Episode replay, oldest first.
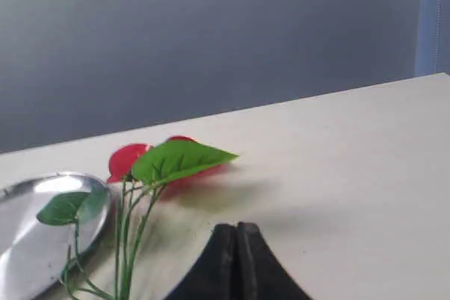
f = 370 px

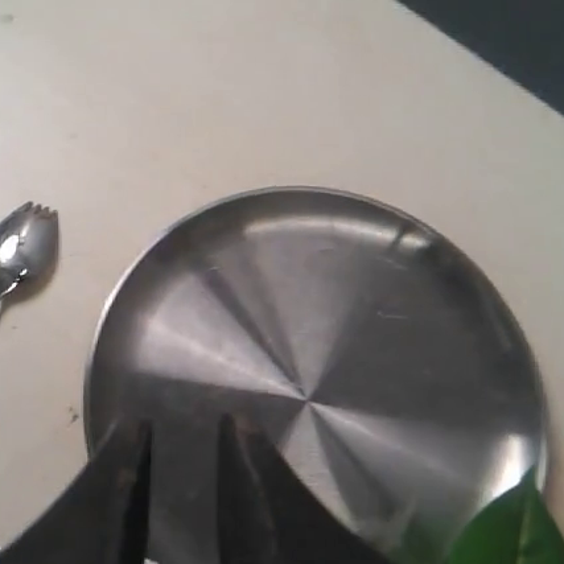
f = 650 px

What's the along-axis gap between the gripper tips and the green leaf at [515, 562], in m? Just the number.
0.139

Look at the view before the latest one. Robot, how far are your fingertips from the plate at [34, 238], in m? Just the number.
0.433

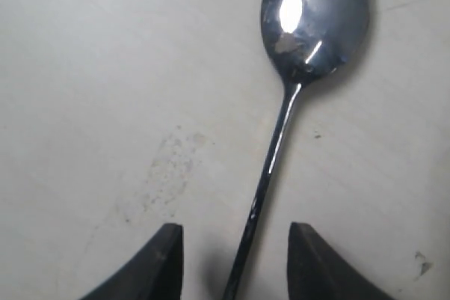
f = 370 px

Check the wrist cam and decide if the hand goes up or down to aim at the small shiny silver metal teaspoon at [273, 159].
up

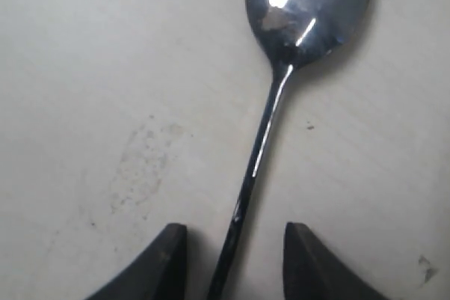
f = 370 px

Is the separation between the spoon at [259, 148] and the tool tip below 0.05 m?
Yes.

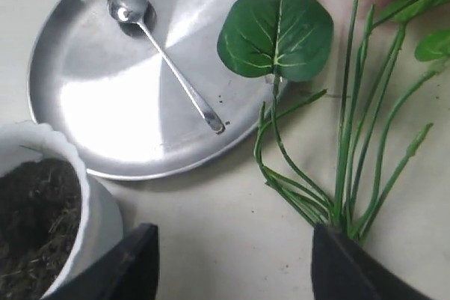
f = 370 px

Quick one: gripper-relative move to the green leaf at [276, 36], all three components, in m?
0.028 right; 0.058 up; 0.157 forward

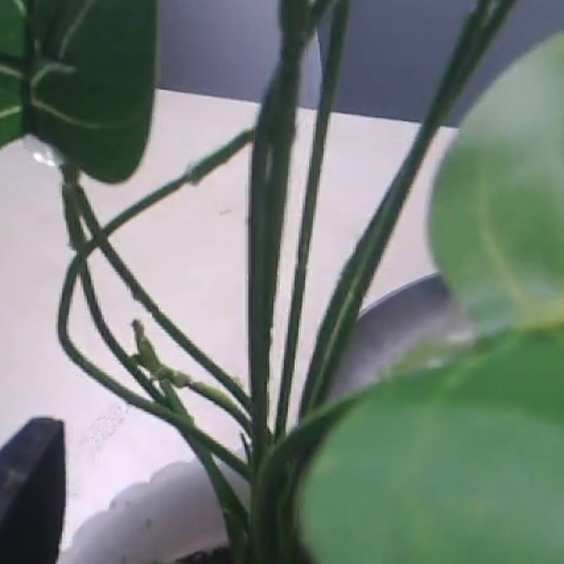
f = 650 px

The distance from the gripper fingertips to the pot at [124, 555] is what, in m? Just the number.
0.087

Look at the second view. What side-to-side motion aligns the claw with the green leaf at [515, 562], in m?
0.153 right

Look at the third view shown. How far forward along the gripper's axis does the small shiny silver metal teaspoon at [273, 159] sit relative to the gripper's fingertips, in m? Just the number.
0.027

